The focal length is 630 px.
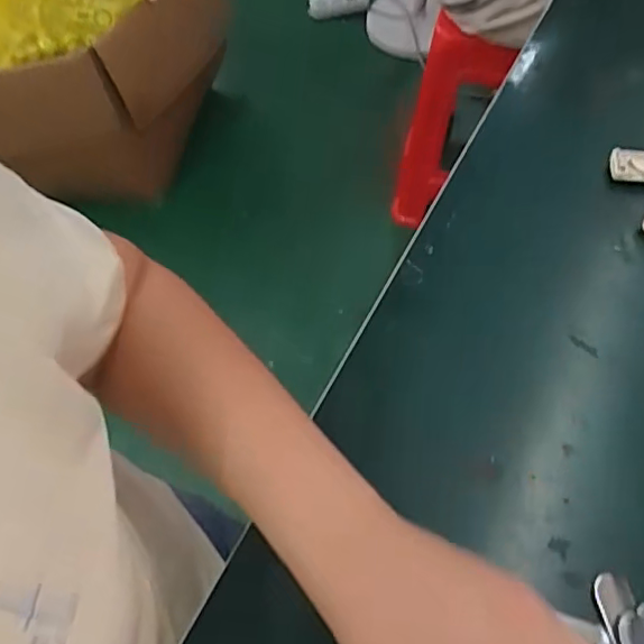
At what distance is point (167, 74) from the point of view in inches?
59.62

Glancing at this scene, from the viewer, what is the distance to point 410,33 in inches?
63.94

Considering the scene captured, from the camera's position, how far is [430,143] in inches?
48.83

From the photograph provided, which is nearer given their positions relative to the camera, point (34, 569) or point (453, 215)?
point (34, 569)

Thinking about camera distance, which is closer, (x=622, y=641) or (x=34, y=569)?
(x=34, y=569)

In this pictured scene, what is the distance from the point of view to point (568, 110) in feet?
1.560

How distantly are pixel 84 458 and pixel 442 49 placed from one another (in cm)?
95.7

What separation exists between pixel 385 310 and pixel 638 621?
219 millimetres

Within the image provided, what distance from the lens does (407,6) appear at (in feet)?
5.048

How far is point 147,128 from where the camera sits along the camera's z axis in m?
1.628

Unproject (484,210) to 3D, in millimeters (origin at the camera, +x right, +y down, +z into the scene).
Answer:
(117, -81, 446)

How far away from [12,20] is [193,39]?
51.7 cm

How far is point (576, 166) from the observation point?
44.8 centimetres

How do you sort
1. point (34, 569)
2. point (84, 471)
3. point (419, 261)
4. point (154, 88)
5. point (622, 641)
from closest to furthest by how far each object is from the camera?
point (34, 569)
point (84, 471)
point (622, 641)
point (419, 261)
point (154, 88)

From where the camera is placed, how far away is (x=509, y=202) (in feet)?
1.454

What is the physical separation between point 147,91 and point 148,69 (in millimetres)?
67

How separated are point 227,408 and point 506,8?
2.610 feet

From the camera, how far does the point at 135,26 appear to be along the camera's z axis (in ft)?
4.630

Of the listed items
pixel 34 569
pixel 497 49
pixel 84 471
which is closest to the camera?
pixel 34 569

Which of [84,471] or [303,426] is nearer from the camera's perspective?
[84,471]

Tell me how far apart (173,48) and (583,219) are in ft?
4.254

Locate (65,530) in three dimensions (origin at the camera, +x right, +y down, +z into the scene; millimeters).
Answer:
(-88, 71, 229)

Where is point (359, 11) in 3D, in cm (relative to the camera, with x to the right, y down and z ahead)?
(10.3, -84.2, 163.4)
